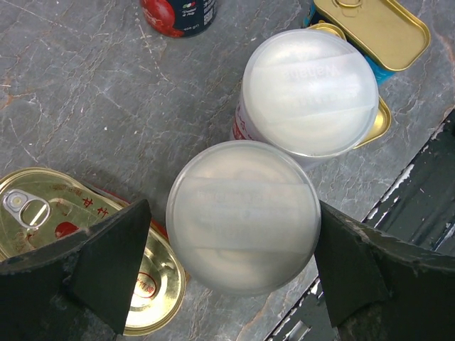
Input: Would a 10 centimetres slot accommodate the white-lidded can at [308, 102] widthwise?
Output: yes
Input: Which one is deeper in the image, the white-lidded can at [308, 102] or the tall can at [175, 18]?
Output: the tall can
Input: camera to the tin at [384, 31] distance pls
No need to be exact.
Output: roughly 22 centimetres
